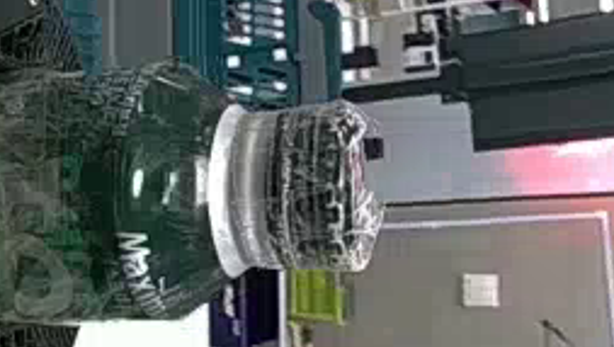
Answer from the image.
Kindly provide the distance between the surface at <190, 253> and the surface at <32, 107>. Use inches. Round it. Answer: They're about 2 inches apart.
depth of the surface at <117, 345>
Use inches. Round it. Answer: Depth: 23 inches.
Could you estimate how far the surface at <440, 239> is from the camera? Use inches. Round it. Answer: About 86 inches.
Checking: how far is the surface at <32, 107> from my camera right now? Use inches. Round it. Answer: Roughly 5 inches.
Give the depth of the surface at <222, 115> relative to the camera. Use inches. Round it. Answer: Maybe 5 inches.
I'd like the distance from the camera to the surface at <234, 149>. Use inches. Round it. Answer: The camera is 5 inches from the surface at <234, 149>.
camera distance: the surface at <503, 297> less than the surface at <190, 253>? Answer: no
